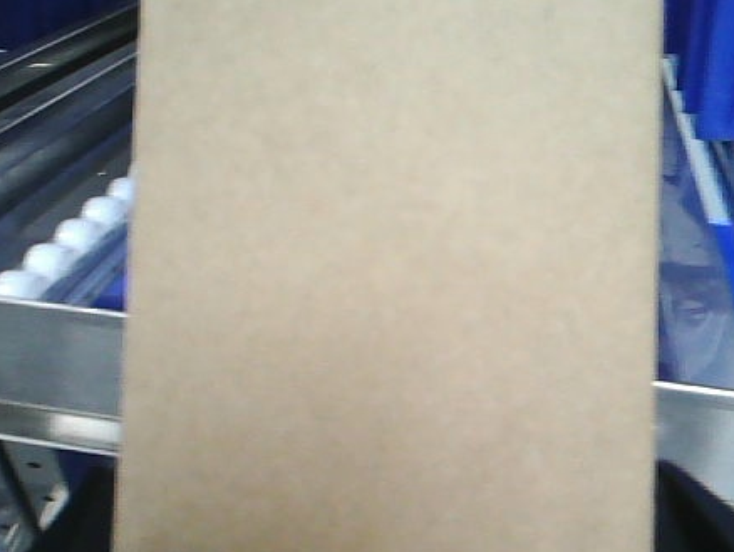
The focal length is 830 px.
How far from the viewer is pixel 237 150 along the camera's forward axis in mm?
85

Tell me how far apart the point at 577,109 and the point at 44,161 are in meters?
0.596

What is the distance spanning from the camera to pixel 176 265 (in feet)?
0.278

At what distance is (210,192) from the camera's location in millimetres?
85

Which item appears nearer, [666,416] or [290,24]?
[290,24]

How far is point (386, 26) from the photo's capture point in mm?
84

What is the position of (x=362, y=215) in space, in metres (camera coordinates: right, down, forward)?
(0.000, -0.006, 0.083)

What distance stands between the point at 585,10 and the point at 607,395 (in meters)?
0.039

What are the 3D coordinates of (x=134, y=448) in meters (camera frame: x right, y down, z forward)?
(-0.023, 0.018, 0.084)

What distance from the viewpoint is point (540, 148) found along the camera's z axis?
83 millimetres

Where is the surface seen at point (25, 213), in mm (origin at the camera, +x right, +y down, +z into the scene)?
(-233, -42, 571)

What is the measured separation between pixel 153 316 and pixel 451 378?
0.101ft

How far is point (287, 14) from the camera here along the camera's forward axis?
0.086 meters

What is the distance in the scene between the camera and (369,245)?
0.083 m

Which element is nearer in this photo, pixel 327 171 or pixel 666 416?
pixel 327 171

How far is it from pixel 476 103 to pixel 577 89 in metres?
0.010

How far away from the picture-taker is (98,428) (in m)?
0.467

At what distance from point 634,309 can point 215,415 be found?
0.043m

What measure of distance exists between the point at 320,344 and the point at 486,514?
0.078ft

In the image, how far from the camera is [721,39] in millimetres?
646
